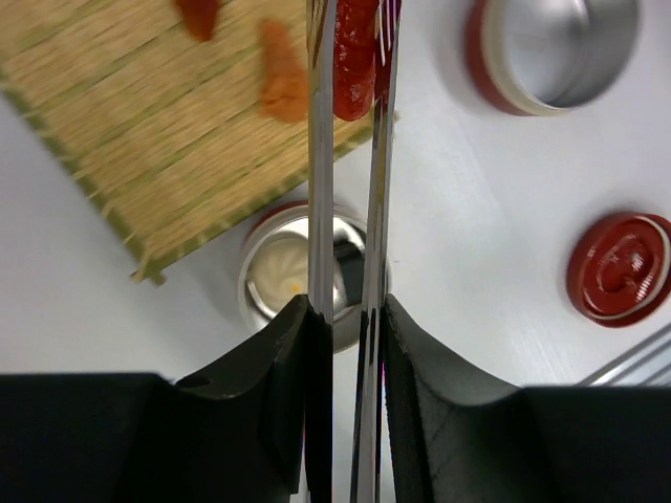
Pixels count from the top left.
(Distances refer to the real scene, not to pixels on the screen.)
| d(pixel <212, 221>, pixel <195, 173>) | 0.037 m |
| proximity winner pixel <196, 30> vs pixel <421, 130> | pixel <196, 30> |
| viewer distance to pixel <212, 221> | 0.304 m |
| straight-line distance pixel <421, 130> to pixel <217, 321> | 0.229 m |
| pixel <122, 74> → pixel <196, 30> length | 0.058 m |
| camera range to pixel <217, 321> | 0.337 m |
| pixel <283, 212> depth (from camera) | 0.284 m |
